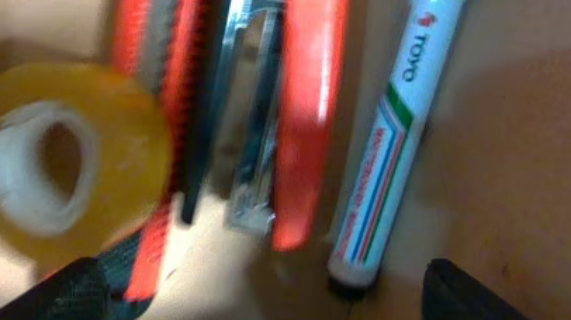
[request] quick check: the yellow tape roll left or right of the tool tip
Tell me briefly.
[reply] For the yellow tape roll, it's left.
[request] How deep is the yellow tape roll relative to the fingertips, in the gripper's pointing direction? Tell me briefly.
[reply] 35 mm along the approach axis.
